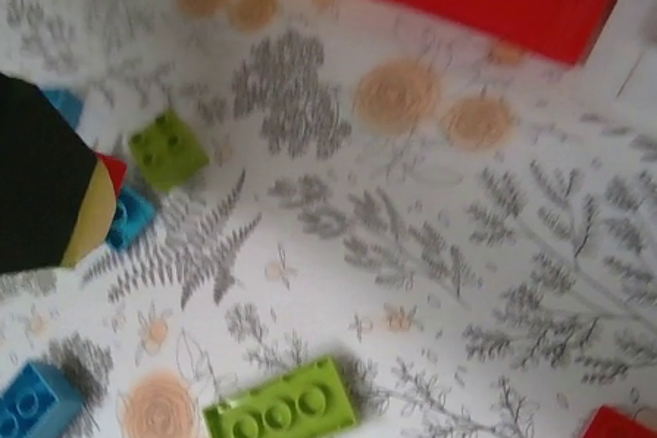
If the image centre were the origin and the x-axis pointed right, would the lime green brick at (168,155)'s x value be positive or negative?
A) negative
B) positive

A) negative

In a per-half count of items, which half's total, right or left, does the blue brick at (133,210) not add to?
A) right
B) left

A) right

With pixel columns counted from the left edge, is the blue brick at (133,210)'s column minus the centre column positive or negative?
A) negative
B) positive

A) negative

